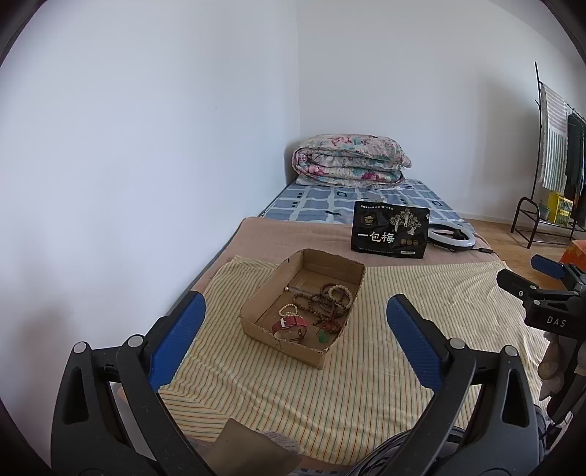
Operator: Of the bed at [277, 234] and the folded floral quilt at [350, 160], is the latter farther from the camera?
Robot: Yes.
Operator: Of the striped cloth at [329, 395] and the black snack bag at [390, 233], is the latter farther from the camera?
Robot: Yes.
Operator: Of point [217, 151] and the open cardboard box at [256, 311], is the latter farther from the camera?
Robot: No.
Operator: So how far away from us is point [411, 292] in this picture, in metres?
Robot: 0.482
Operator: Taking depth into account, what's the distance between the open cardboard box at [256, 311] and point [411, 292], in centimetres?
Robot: 36.3
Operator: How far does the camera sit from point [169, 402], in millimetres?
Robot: 239
